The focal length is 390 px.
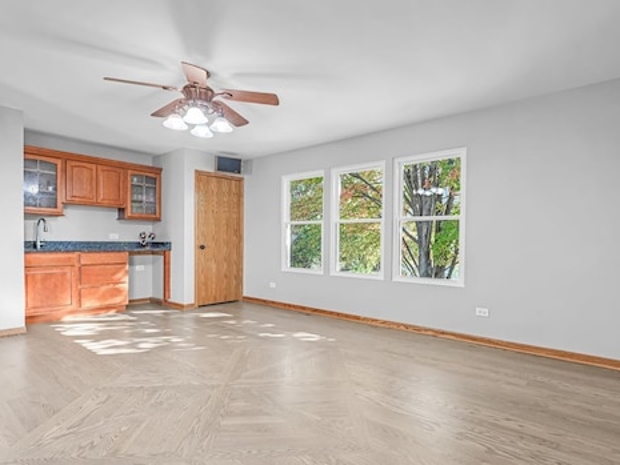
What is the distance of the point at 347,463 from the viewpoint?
1.96 meters

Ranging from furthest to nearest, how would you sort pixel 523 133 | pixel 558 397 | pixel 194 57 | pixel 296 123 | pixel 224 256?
pixel 224 256 → pixel 296 123 → pixel 523 133 → pixel 194 57 → pixel 558 397

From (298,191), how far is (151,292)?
10.6 feet

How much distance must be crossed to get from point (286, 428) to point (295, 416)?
17 cm

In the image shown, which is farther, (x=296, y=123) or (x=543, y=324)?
(x=296, y=123)

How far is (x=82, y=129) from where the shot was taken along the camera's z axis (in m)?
5.54

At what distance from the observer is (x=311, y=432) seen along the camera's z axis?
229cm

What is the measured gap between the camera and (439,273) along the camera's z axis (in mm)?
4675

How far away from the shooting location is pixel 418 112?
14.7 ft

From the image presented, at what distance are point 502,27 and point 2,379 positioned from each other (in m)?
4.65

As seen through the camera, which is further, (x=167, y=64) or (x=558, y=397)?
(x=167, y=64)

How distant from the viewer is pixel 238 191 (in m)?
7.20

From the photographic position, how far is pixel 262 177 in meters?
6.95

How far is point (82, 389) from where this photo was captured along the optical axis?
2.99 metres

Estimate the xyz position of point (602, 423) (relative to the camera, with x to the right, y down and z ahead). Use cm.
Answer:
(186, 122, 231)

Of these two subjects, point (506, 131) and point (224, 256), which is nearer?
point (506, 131)

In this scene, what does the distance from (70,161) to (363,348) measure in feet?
16.6

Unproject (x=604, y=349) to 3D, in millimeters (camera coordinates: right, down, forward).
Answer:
(2730, 1087, 3362)

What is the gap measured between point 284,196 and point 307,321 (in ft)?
7.38

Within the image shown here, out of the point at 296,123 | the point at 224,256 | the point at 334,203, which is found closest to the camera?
the point at 296,123

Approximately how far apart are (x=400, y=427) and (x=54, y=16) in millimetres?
3530

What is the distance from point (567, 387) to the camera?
114 inches

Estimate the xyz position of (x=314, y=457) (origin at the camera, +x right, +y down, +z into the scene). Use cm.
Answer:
(3, 119, 202)
